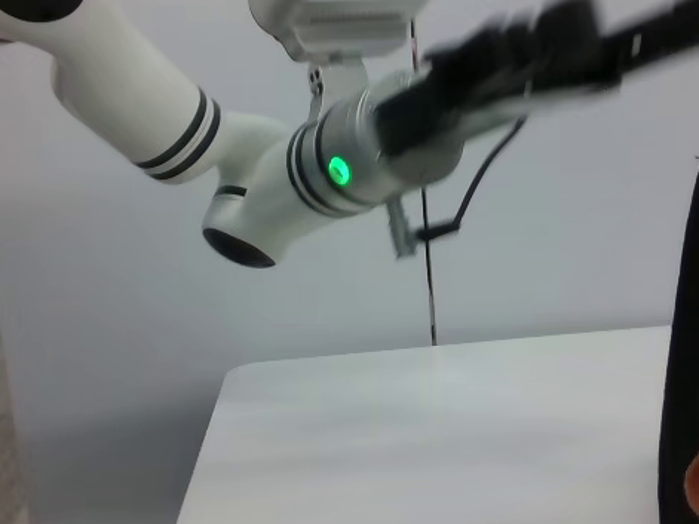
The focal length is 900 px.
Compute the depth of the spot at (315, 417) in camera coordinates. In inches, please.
26.2 in.
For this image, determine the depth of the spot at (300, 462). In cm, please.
59.1 cm.
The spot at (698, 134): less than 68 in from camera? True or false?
True.
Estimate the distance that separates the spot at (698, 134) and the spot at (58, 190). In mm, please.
590 mm.
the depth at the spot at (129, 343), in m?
0.853 m.
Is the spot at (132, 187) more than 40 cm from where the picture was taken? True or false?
True.
